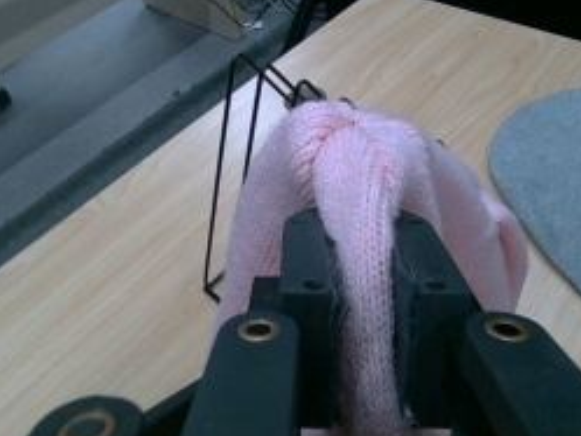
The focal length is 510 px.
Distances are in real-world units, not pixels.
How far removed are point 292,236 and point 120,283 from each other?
395 mm

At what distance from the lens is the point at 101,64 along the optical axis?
1822 millimetres

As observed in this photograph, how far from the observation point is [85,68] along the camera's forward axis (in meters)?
1.816

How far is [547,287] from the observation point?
15.11 inches

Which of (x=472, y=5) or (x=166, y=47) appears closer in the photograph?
(x=472, y=5)

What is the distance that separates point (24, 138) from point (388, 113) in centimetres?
143.8

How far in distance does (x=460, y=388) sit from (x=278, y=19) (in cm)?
191.4

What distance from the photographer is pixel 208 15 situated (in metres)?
1.806

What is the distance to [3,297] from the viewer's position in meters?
0.467

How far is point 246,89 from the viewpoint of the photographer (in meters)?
0.609

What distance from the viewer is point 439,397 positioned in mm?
80

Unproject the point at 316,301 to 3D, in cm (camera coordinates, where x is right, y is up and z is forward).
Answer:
(0.4, -1.3, 7.7)

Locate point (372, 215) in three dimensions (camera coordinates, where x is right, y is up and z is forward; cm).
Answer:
(1.5, 0.0, 9.4)

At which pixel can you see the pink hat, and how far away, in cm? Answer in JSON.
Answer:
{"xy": [367, 194], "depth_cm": 9.8}

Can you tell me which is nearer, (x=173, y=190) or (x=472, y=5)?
(x=173, y=190)

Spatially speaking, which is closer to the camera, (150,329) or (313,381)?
(313,381)

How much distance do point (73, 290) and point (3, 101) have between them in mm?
1561

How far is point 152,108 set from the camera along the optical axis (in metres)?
1.609
